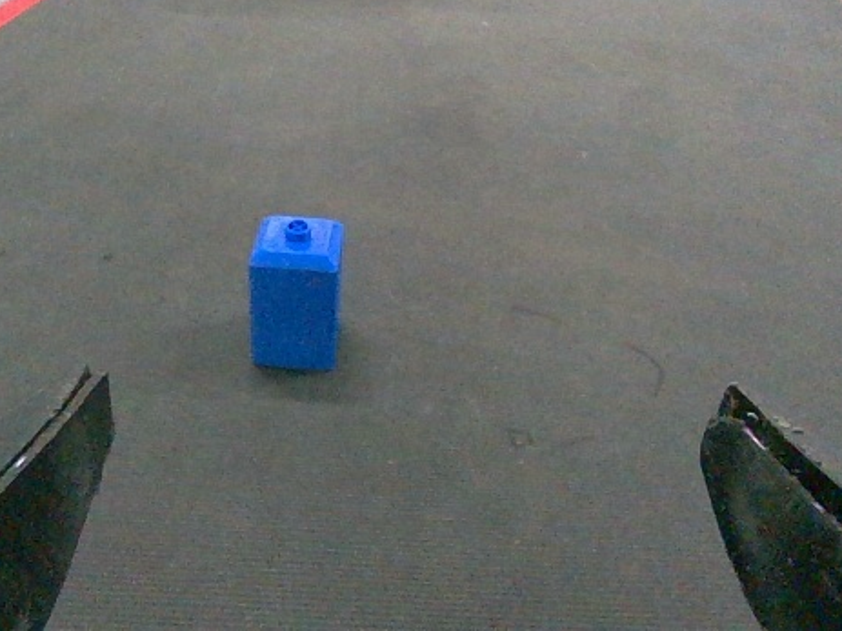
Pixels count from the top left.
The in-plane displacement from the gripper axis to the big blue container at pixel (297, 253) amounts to 3.6 centimetres to the left and 13.5 centimetres down.
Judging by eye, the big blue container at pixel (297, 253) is 36.6 centimetres from the camera.
